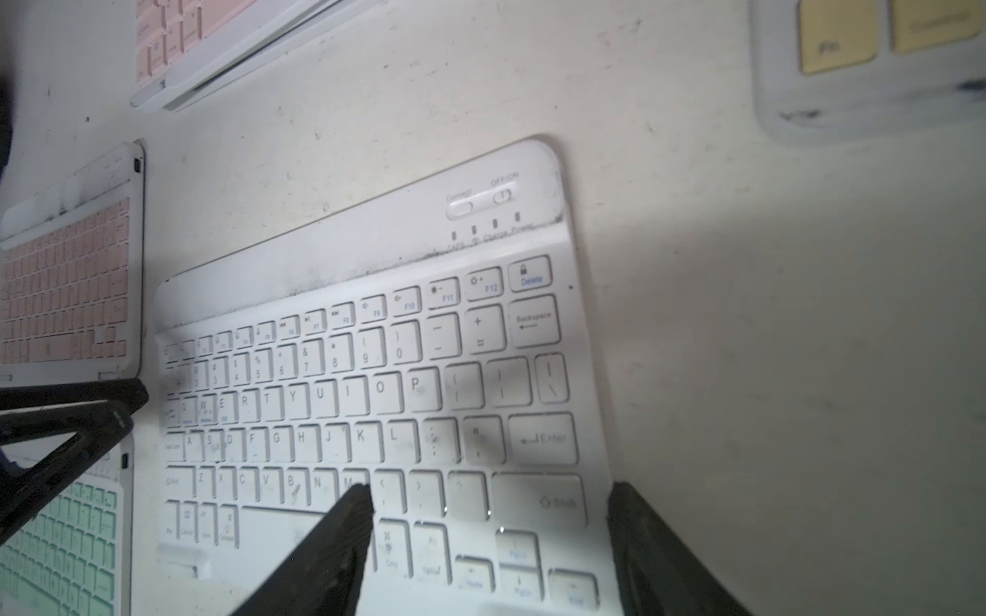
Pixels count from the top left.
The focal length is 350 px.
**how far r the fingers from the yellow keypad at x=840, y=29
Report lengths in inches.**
5.6 in, roughly.

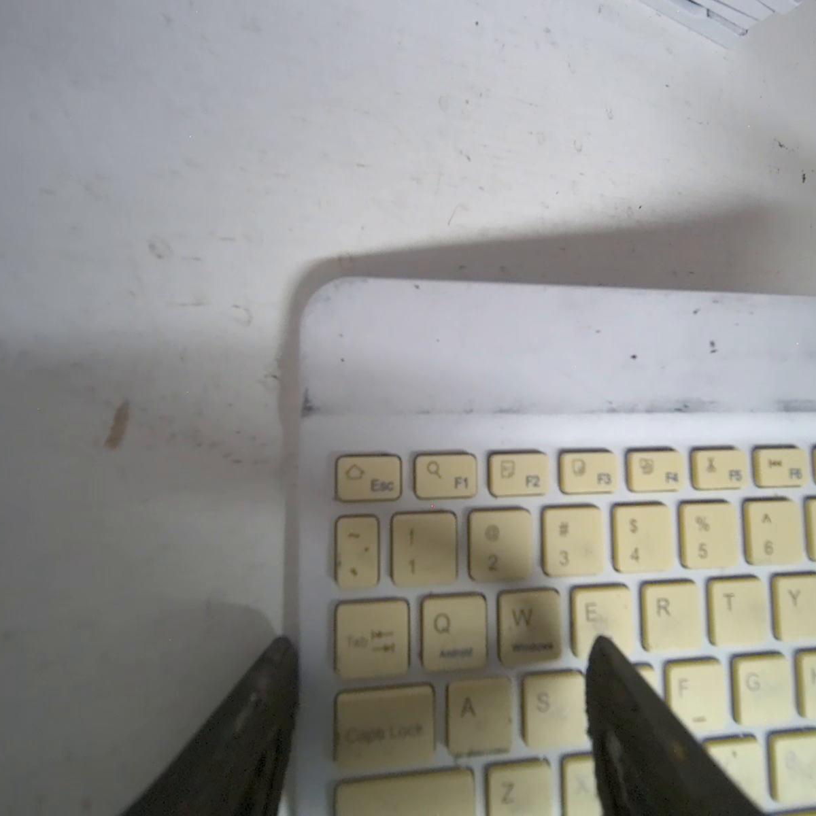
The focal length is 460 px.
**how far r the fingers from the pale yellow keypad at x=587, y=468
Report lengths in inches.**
1.9 in, roughly.

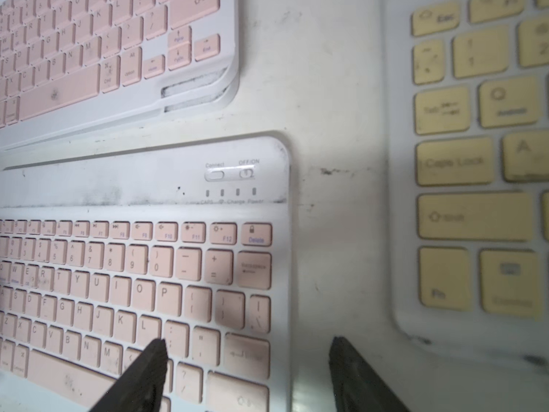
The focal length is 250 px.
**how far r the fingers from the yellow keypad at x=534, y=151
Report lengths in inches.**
4.5 in, roughly.

